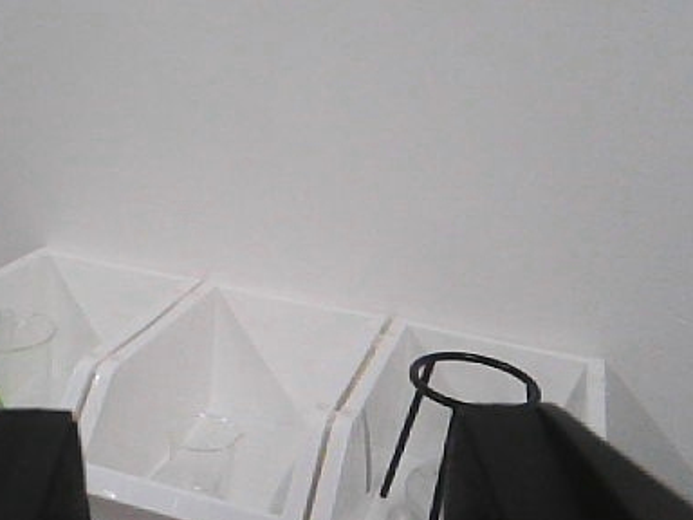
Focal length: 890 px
estimated depth of pixel <168, 103> = 700mm
camera range to pixel <217, 138> = 699mm
pixel <406, 103> / pixel <217, 138> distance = 153mm
